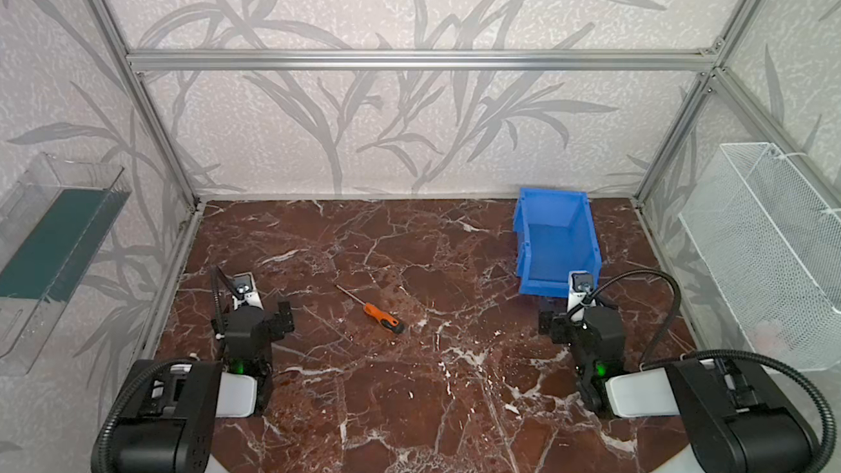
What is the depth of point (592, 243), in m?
1.00
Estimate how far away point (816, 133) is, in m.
0.77
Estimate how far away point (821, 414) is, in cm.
45.3
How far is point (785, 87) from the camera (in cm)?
83.6
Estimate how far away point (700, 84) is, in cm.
100.2
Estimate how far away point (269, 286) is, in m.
1.07
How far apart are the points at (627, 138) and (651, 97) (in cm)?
11.4
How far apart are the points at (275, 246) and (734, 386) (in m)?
0.92
